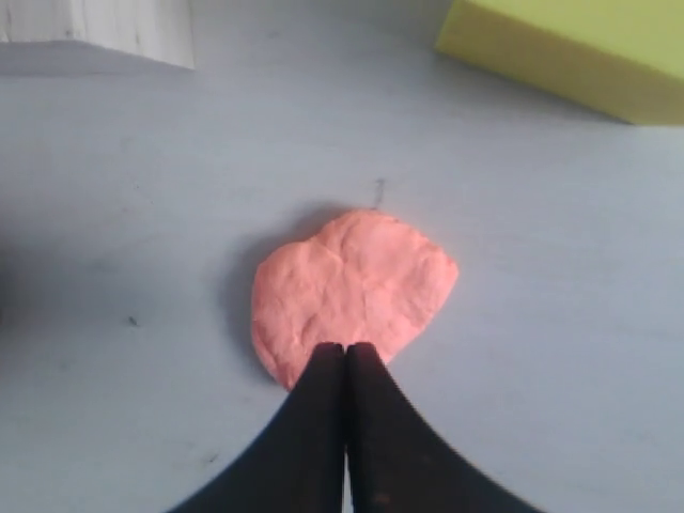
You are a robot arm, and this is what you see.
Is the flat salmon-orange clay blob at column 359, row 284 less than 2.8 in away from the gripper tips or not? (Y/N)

Y.

